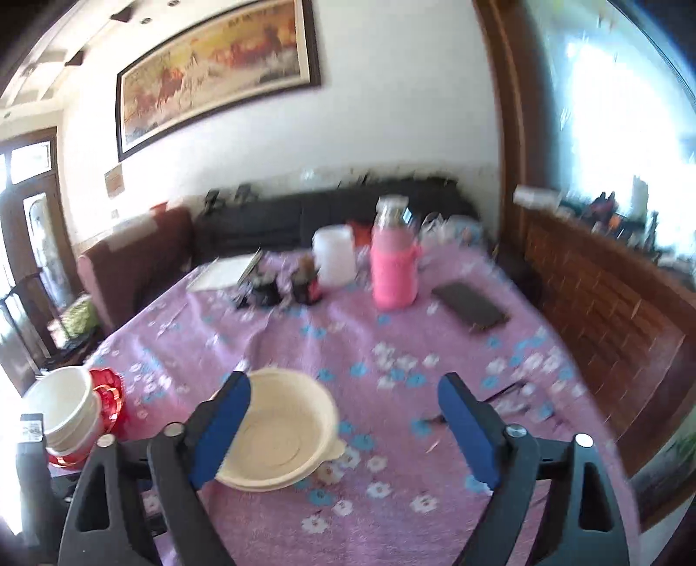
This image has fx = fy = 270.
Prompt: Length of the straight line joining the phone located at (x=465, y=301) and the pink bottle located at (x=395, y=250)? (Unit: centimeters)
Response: 15.4 cm.

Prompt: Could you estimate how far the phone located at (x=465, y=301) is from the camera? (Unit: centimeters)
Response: 43.4 cm.

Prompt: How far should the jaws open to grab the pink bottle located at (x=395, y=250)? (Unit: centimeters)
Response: 8.1 cm.

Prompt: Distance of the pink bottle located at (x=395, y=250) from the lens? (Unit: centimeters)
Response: 42.1 cm.

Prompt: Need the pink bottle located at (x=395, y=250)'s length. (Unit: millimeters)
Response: 194 mm.

